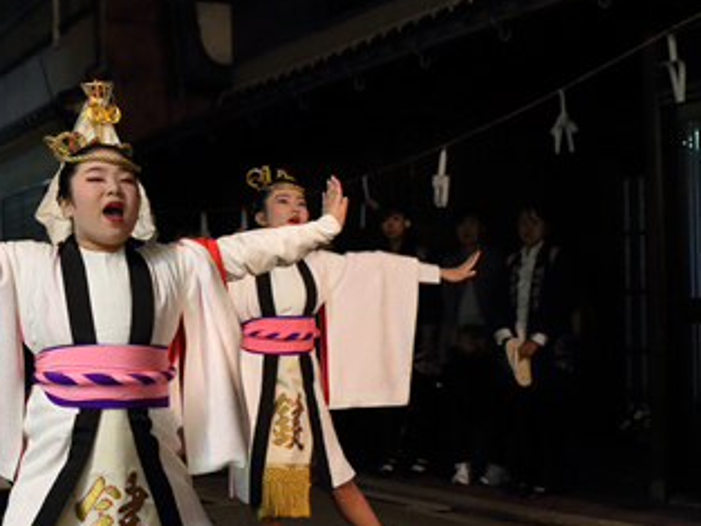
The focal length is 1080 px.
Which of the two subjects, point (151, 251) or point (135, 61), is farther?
point (135, 61)

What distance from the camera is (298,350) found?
5.65 metres

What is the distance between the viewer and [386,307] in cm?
632

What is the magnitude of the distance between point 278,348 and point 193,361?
1.87 m

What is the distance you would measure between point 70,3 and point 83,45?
33.1 inches

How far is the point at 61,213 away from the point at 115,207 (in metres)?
0.39

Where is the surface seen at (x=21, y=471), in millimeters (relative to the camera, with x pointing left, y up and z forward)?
(1070, -676, 3405)

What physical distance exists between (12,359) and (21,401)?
0.15 m

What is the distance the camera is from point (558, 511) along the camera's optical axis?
737cm

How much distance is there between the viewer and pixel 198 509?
11.8ft

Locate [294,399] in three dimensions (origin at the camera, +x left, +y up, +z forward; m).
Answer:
(0.29, -0.71, 5.56)

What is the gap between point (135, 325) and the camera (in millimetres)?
3438

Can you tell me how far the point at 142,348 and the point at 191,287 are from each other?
1.16ft

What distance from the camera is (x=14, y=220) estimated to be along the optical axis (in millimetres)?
18833

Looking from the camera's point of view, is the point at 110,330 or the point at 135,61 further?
the point at 135,61

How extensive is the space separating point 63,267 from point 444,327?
240 inches

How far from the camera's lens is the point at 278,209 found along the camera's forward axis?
5552mm

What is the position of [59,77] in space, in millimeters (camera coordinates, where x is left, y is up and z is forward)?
(4746, 3024, 17407)

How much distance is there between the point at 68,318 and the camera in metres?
3.39

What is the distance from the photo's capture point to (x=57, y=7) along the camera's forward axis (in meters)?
16.7
